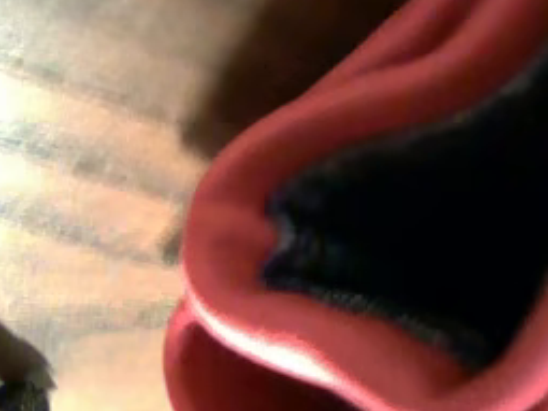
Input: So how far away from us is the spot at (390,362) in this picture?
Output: 6.6 cm
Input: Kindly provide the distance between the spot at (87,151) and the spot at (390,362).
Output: 3.7 cm
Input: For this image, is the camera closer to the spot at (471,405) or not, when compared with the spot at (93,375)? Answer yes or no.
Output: yes
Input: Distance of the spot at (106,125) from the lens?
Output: 7.2 cm
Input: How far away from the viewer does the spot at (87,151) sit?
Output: 7.3 cm
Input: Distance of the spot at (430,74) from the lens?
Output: 6.5 cm
